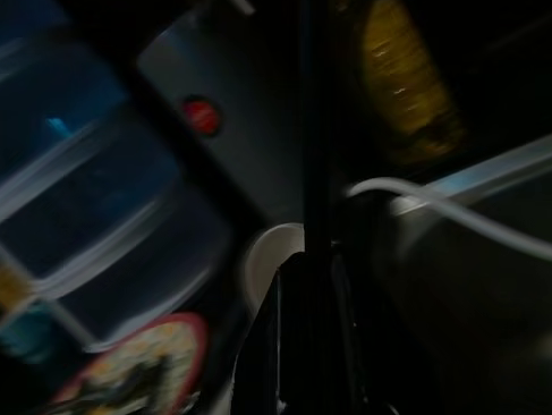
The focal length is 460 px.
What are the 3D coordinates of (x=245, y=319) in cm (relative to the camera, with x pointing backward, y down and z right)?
(-38.3, 9.2, -2.5)

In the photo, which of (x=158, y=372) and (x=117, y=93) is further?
(x=117, y=93)

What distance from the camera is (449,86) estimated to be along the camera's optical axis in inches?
16.74

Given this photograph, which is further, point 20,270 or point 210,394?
point 20,270

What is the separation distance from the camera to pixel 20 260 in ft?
1.57

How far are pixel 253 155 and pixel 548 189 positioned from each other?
260 millimetres

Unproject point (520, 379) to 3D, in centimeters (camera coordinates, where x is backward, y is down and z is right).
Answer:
(-41.3, 15.5, 22.2)

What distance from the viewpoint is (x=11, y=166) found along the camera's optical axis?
0.45 meters

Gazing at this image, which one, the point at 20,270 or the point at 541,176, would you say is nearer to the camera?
the point at 541,176

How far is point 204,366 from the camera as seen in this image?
348 millimetres

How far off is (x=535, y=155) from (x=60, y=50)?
46.1 centimetres

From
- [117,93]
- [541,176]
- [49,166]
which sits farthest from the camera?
[117,93]

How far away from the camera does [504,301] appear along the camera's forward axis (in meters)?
0.41

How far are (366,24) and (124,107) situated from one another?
0.27 metres

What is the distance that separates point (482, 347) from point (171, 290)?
0.32 meters

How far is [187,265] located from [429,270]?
0.26m

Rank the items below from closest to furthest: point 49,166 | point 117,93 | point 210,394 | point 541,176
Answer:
point 210,394 < point 541,176 < point 49,166 < point 117,93

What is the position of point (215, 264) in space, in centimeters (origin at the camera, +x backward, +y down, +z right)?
(-50.7, 6.2, -6.5)

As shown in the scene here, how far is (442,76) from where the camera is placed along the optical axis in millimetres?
419

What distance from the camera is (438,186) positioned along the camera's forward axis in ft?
1.38

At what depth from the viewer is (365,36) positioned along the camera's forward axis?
41.7 cm

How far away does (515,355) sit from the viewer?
420mm

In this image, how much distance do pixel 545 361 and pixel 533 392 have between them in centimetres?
3.2
